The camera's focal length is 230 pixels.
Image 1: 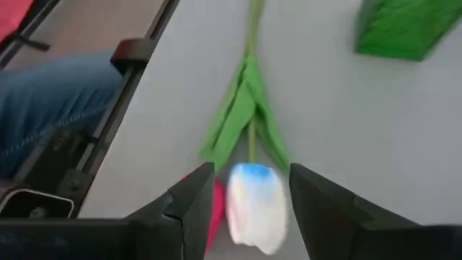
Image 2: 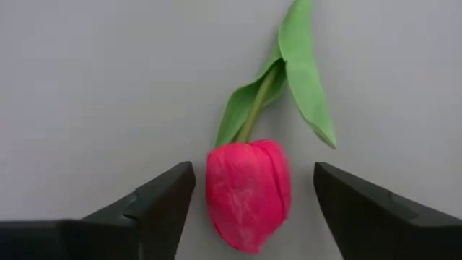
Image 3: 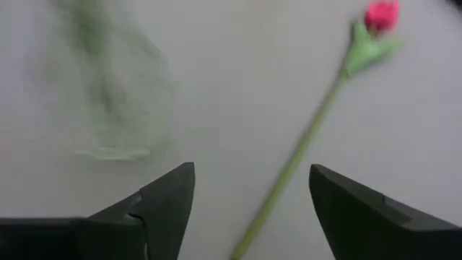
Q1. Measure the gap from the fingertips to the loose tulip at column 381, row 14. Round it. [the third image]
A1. 29 centimeters.

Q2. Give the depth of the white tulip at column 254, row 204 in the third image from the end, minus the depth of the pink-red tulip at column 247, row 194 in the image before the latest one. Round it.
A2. 5 centimeters.

